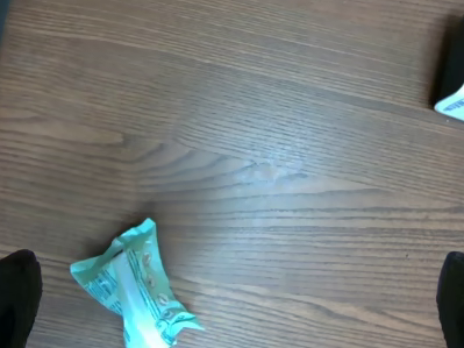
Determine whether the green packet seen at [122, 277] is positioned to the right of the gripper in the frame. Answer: No
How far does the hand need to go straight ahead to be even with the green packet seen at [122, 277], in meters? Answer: 0.160 meters
